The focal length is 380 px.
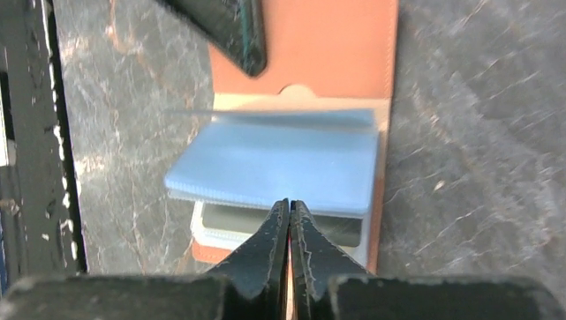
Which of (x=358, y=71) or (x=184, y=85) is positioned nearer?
(x=358, y=71)

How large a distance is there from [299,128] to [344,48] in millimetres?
48

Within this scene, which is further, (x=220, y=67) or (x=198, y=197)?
(x=220, y=67)

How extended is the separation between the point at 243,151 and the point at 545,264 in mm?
159

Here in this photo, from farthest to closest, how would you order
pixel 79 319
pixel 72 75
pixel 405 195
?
pixel 72 75, pixel 405 195, pixel 79 319

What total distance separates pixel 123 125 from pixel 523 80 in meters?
0.237

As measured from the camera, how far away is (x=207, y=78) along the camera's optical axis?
0.240 meters

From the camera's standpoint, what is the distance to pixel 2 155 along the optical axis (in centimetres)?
27.7

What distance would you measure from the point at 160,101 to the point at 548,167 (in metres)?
0.224

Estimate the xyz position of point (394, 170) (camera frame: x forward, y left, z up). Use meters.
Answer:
(0.204, -0.060, -0.006)

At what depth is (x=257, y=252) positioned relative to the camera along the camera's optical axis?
0.092 m

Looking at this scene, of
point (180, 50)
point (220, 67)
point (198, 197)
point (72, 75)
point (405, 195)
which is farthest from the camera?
point (72, 75)

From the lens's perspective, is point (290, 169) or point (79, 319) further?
point (290, 169)

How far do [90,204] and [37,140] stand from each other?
6.5 centimetres

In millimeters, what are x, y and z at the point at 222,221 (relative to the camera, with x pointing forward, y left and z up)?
(207, 33, -33)

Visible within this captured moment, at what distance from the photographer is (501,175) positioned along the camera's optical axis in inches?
7.48

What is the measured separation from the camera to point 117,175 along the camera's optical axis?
0.823 ft

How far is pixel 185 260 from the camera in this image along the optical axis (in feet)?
0.760

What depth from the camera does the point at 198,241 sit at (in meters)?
0.217

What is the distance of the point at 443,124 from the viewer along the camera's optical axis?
20.0 cm

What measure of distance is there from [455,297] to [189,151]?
0.588 feet

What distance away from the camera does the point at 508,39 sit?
0.195m

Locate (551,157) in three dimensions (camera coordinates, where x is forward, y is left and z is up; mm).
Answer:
(185, -133, 1)
